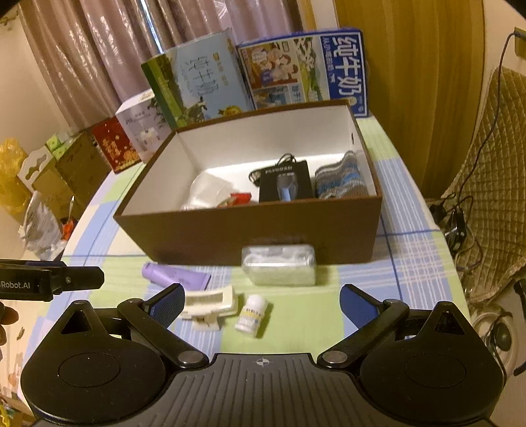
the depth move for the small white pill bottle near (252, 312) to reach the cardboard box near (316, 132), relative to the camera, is farther
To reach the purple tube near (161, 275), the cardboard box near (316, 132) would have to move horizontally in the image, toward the left.
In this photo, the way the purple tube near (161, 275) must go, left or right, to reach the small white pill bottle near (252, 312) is right.
